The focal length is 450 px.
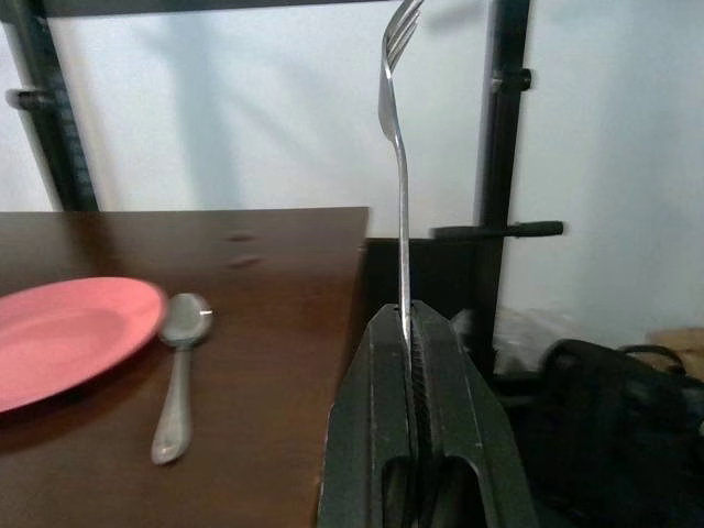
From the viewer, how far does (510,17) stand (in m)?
0.698

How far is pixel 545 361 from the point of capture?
0.895m

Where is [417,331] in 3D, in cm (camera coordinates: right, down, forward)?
(1.3, 1.5, 8.9)

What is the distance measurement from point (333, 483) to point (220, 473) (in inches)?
8.36

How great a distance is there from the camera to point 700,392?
81.6 cm

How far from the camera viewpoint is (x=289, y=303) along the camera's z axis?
409 mm

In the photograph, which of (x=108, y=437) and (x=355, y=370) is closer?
(x=355, y=370)

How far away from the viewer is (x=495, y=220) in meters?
0.810

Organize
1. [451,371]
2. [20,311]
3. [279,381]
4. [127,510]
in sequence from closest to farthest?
[451,371], [127,510], [279,381], [20,311]

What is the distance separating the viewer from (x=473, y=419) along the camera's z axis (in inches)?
2.75

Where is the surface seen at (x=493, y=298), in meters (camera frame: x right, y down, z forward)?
(0.285, 0.082, 0.897)

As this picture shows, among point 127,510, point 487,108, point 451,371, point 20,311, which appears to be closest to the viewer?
point 451,371

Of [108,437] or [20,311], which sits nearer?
[108,437]

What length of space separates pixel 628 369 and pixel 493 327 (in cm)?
25.2

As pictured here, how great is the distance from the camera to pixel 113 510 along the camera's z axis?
231 mm

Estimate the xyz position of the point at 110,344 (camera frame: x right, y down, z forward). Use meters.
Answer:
(-0.195, 0.070, 0.357)

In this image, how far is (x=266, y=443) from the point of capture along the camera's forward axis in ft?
0.847

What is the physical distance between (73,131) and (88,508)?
0.873m

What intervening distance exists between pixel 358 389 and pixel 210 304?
0.363m

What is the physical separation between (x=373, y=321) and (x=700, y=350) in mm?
1144

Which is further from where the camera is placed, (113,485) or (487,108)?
(487,108)

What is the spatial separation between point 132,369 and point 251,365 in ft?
0.309

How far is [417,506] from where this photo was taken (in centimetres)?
6.8
